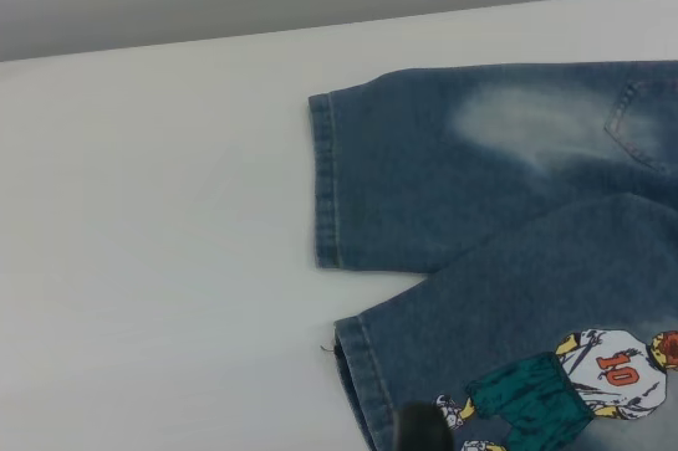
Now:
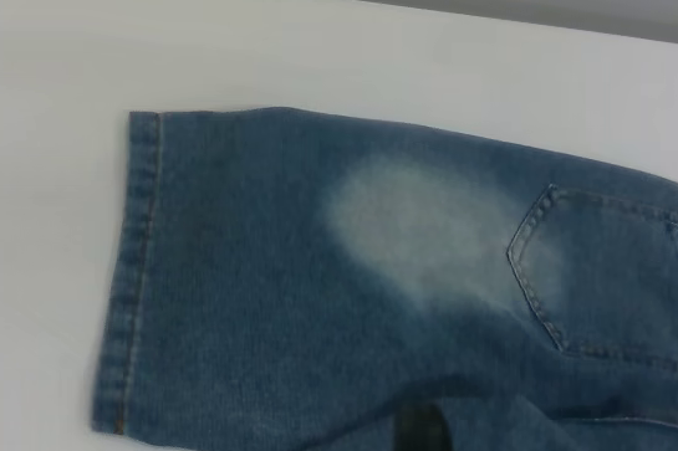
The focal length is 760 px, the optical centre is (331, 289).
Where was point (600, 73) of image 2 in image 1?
[657, 13]
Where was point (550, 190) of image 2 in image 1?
[630, 84]
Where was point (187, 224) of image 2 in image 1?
[357, 146]
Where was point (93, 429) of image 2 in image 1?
[319, 266]
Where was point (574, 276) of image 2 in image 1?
[664, 131]
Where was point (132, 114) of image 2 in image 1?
[310, 98]
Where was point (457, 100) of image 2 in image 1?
[542, 50]
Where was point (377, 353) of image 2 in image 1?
[511, 196]
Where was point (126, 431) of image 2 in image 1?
[340, 260]
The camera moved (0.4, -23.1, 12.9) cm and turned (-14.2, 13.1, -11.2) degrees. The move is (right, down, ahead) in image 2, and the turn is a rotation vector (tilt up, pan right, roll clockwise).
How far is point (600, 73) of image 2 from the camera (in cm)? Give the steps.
In image 1: (657, 13)
Lens distortion: small
Corrected for the turn = (657, 13) rotated by (14.2, -13.1, 11.2) degrees = (558, -133)
Shift in y = -133 - 73 = -206 px
Pixels from centre = -133 - 289 = -422 px
Depth = (focal length · move down - pixels from centre · move ahead) / shift = (760 · (-23.1) - (-422) · 12.9) / (-206) = (-17556 - (-5443.8)) / (-206) = -12112.2 / (-206) = 58.8 cm
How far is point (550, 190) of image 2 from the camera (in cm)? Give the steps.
In image 1: (630, 84)
Lens distortion: small
Corrected for the turn = (630, 84) rotated by (14.2, -13.1, 11.2) degrees = (514, -64)
Shift in y = -64 - 190 = -254 px
Pixels from centre = -64 - 289 = -353 px
Depth = (focal length · move down - pixels from centre · move ahead) / shift = (760 · (-23.1) - (-353) · 12.9) / (-254) = (-17556 - (-4553.7)) / (-254) = -13002.3 / (-254) = 51.2 cm
